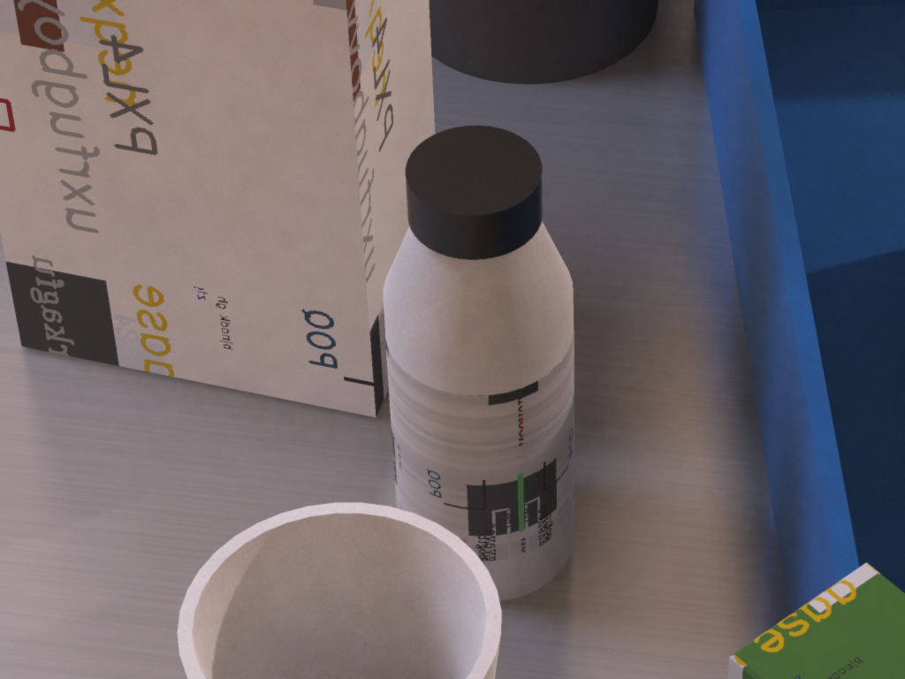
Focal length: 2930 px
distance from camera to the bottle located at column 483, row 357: 65 cm.
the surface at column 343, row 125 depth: 69 cm.
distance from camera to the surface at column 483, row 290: 64 cm.
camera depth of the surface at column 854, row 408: 75 cm.
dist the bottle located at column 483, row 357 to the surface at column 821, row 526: 8 cm.
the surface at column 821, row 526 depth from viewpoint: 63 cm.
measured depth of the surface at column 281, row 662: 63 cm.
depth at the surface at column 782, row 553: 71 cm.
